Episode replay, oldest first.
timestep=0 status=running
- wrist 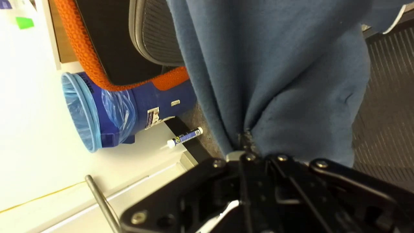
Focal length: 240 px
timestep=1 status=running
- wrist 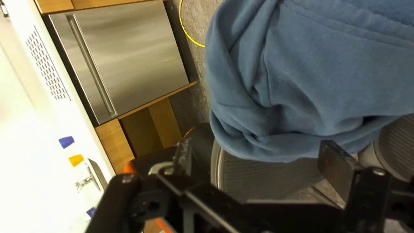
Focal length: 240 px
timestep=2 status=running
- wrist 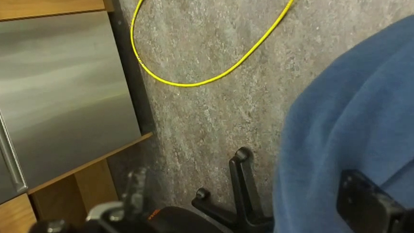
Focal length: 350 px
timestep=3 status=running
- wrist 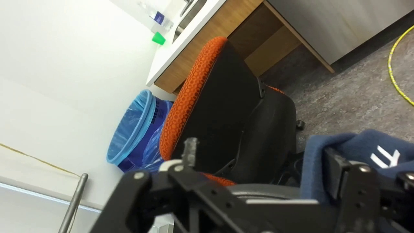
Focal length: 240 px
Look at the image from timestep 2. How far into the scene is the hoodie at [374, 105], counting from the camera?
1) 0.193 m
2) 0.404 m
1
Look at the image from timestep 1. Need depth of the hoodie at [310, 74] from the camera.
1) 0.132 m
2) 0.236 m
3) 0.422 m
2
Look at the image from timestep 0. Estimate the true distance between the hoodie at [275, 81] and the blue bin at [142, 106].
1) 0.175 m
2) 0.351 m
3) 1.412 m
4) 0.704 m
3
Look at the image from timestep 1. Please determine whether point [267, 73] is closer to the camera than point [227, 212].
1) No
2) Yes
1
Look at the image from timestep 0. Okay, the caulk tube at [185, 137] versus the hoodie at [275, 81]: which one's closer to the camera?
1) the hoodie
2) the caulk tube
1
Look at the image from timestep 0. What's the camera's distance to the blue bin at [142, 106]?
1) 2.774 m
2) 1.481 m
2
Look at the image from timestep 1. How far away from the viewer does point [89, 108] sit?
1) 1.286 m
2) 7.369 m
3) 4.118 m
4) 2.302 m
1
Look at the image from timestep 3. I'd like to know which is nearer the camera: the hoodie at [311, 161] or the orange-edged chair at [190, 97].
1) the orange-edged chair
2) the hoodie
2
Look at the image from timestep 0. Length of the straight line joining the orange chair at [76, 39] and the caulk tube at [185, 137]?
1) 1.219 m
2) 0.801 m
1
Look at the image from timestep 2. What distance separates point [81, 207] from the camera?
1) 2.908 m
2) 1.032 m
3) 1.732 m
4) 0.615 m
3
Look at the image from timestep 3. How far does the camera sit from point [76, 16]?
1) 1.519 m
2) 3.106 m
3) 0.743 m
1
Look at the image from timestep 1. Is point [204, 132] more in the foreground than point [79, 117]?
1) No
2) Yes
2
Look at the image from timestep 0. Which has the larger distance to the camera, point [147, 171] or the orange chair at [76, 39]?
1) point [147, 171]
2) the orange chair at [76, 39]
1
